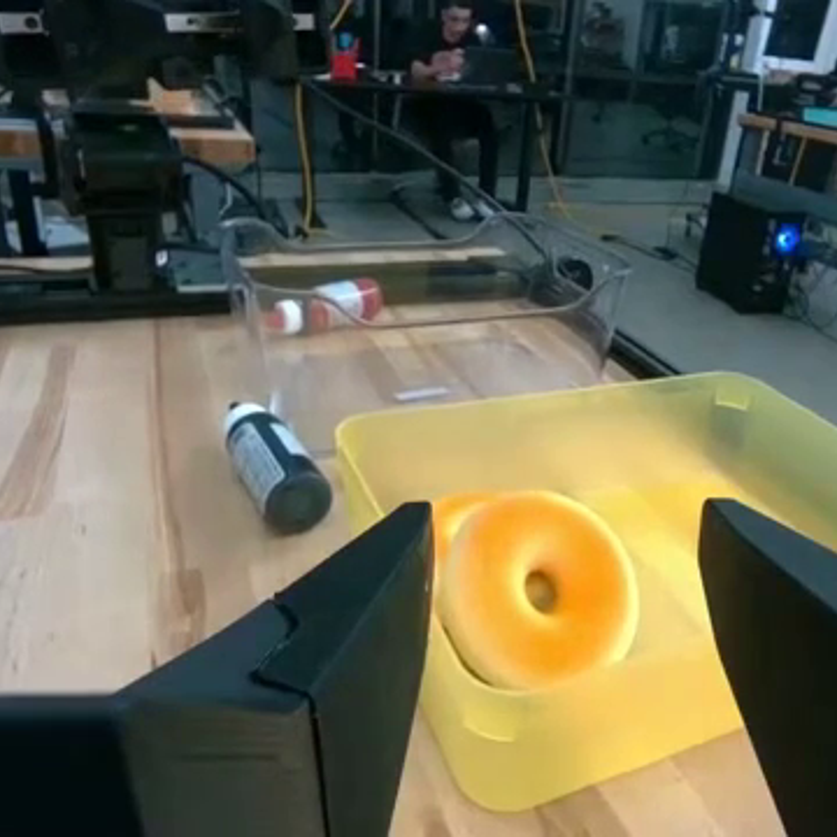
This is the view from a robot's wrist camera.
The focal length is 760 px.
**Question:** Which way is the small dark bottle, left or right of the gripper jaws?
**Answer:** left

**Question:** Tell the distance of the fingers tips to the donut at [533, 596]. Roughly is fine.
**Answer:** 20cm

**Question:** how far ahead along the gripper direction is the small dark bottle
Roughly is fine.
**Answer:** 25cm

